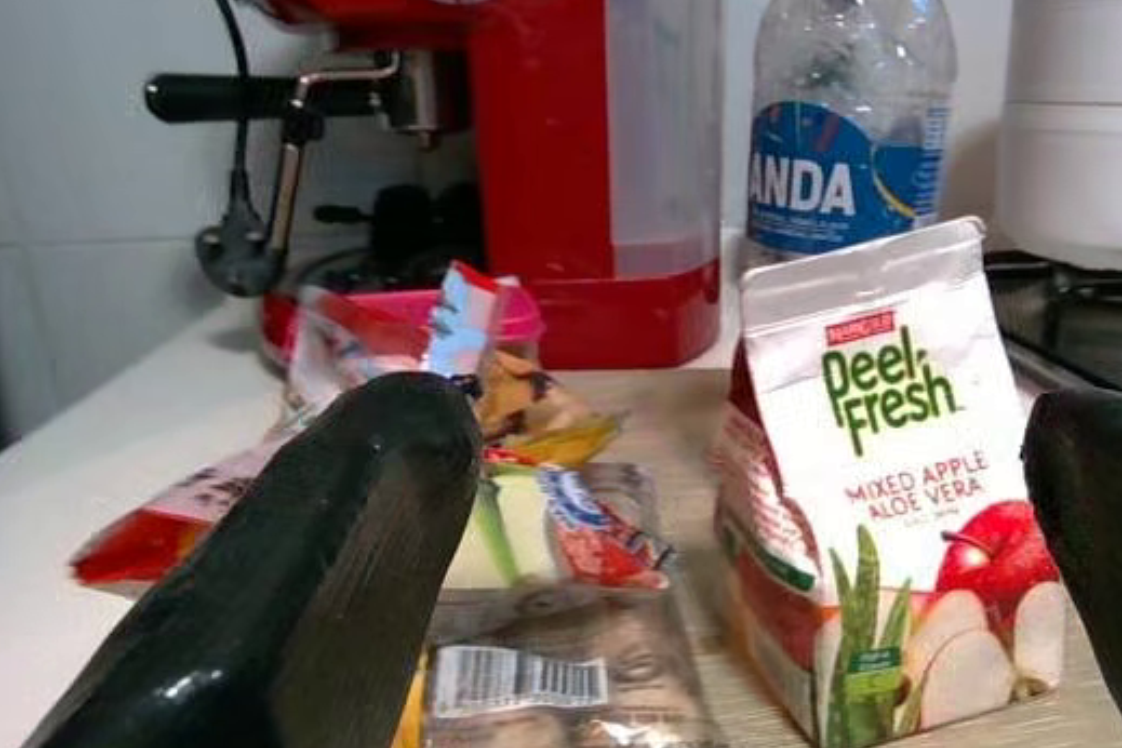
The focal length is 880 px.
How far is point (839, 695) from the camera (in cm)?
19.1
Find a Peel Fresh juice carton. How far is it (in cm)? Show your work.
Pixel: (885, 476)
Edge pixels: (822, 255), (923, 729)
Size in the image = √((923 − 822)² + (729 − 255)²) = 485 px
True size ≈ 10.9 cm
Distance = focal length × true size ÷ size in the image = 880 × 10.9 ÷ 485 = 19.8 cm
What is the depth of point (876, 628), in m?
0.189
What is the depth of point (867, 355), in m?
0.206
